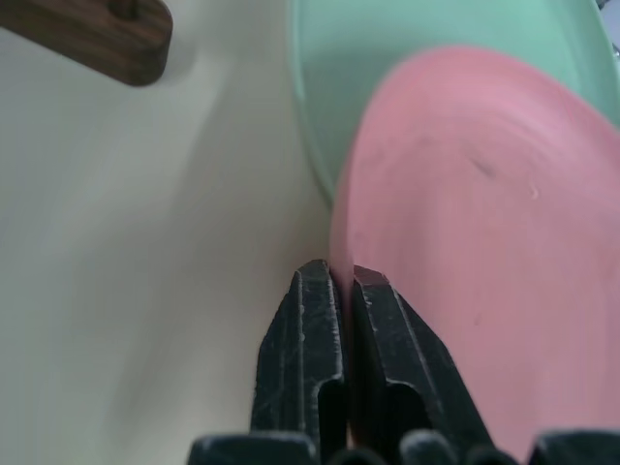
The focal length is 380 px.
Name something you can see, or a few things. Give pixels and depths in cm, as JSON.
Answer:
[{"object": "pale pink round plastic plate", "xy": [484, 243], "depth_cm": 14.4}]

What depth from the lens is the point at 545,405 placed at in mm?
135

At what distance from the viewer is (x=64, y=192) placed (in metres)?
0.117

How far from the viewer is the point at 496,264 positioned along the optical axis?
14.4cm

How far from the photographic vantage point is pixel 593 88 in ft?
0.724

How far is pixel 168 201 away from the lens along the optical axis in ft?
0.431

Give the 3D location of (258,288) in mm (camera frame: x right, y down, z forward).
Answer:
(-17, 20, 136)

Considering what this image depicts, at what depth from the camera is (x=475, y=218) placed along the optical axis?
5.69 inches

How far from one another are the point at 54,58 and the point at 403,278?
137 mm

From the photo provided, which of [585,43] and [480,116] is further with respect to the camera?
[585,43]

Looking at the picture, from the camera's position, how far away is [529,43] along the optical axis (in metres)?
0.215

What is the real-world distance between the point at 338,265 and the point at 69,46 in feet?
0.392

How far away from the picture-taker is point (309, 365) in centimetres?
6.0

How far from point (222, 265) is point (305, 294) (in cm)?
6.6

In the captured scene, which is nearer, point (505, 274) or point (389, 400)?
point (389, 400)

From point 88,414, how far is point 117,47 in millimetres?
116

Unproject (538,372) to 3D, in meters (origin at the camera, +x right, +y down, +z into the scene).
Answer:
(0.085, 0.051, 0.139)

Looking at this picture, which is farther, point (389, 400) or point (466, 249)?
point (466, 249)
